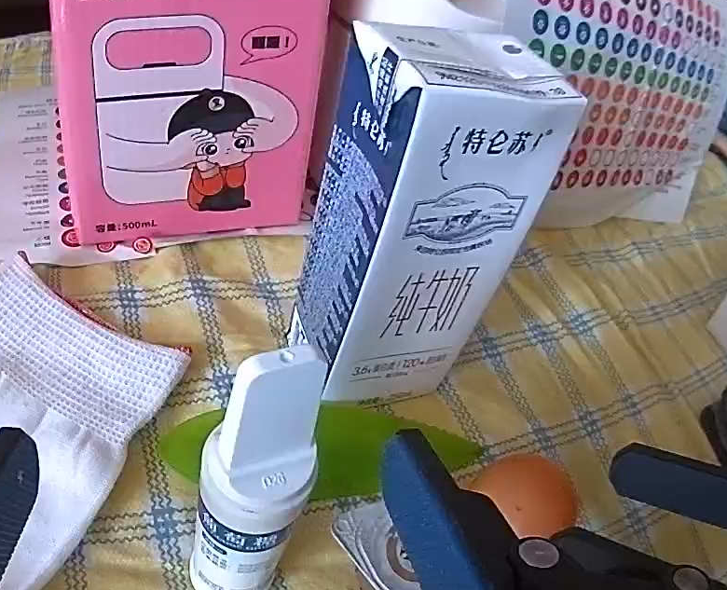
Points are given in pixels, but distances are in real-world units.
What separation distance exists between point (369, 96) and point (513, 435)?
14.2 centimetres

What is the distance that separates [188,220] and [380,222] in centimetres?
12.0

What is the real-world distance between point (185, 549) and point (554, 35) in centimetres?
24.5

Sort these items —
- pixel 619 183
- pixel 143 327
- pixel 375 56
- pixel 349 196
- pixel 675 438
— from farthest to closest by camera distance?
pixel 619 183, pixel 675 438, pixel 143 327, pixel 349 196, pixel 375 56

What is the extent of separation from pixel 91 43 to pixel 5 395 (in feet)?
0.41

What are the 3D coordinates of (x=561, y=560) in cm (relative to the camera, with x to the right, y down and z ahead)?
(3.4, 4.2, 8.3)

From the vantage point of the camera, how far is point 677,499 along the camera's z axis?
164 mm

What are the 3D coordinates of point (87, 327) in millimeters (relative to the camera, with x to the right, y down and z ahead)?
(-98, 12, 188)

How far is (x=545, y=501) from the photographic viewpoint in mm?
162

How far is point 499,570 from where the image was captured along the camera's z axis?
0.265ft

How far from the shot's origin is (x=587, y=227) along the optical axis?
340 millimetres

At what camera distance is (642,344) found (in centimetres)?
27.9

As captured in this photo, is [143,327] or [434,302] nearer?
[434,302]

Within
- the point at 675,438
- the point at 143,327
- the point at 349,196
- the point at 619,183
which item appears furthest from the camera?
the point at 619,183

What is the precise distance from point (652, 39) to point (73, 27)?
0.28m

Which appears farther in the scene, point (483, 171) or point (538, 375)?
point (538, 375)

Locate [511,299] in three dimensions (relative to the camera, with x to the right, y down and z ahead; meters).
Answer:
(0.071, 0.002, 0.270)

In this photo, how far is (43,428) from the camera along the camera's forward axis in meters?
0.16

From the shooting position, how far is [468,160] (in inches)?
5.42

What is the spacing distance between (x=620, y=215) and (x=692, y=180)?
8.7 cm

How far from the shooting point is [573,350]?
256mm

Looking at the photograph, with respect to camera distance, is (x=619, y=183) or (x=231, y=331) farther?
(x=619, y=183)

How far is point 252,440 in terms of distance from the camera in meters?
0.10
